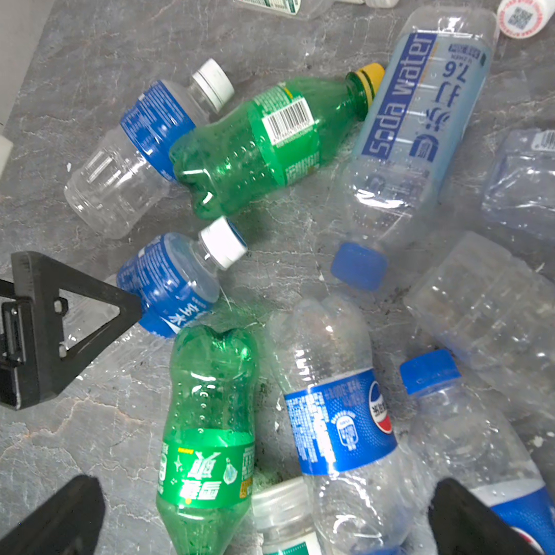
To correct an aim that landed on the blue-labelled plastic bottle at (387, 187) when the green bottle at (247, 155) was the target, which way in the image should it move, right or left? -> Left
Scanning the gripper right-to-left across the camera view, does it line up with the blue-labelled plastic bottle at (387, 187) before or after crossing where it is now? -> Before
